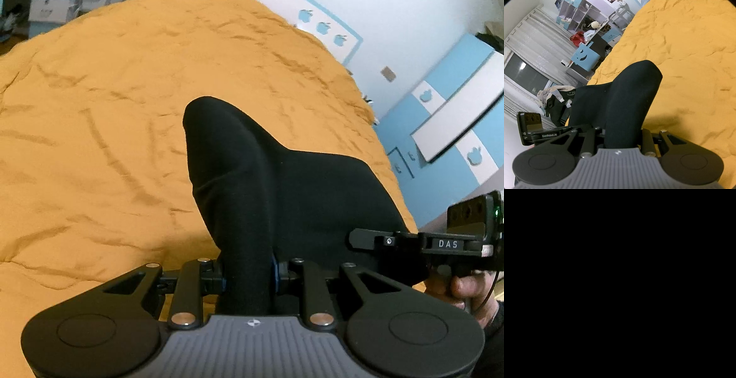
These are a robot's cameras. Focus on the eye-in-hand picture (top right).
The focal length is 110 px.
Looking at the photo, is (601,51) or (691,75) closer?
(691,75)

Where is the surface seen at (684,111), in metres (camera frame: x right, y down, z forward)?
(0.194, 0.043, 0.275)

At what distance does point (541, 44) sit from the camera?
1878 millimetres

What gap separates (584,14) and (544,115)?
2431mm

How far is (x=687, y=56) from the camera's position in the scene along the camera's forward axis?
349 mm

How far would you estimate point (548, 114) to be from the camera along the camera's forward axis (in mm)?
1931

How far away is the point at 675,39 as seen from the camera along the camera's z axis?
44.1cm

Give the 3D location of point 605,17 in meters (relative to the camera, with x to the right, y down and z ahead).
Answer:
(-0.246, -1.509, 1.645)

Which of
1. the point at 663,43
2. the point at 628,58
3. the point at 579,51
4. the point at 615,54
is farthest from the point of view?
the point at 579,51

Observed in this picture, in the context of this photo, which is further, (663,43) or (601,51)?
(601,51)

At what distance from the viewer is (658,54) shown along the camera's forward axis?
0.484 meters

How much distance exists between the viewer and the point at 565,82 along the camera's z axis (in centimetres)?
230.6

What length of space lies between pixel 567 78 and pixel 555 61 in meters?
0.530

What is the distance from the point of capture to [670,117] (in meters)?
0.302

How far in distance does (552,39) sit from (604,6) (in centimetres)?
152.1

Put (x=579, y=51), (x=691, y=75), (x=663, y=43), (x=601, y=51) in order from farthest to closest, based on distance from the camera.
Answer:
(x=601, y=51) > (x=579, y=51) > (x=663, y=43) > (x=691, y=75)

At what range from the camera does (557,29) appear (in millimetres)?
2052

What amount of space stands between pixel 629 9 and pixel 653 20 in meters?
1.198

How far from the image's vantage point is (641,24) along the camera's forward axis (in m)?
0.747

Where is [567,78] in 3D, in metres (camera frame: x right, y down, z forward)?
(-1.224, -0.439, 2.335)

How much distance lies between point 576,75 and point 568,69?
0.231 m

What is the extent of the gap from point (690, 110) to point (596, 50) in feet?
7.570

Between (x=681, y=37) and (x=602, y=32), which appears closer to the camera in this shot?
(x=681, y=37)
